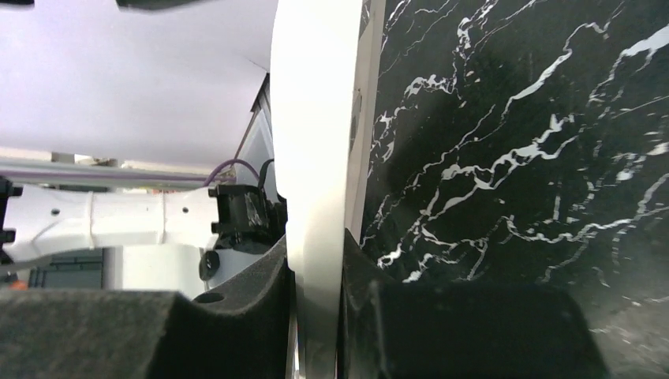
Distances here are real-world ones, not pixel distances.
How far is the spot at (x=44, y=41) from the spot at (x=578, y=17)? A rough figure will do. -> 65 centimeters
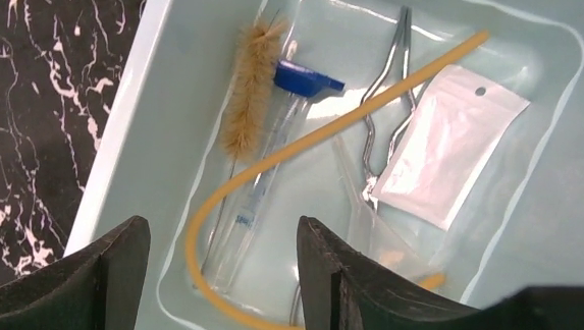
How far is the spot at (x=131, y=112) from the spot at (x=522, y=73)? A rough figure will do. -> 23 centimeters
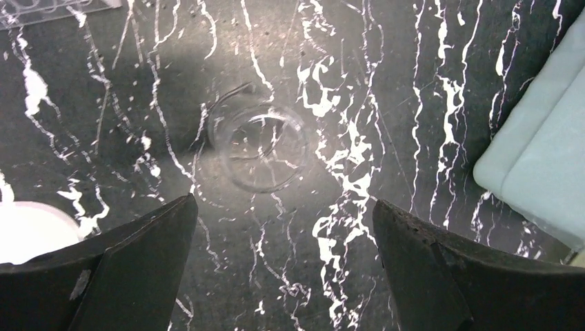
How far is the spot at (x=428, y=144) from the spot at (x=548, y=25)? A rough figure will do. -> 16 centimeters
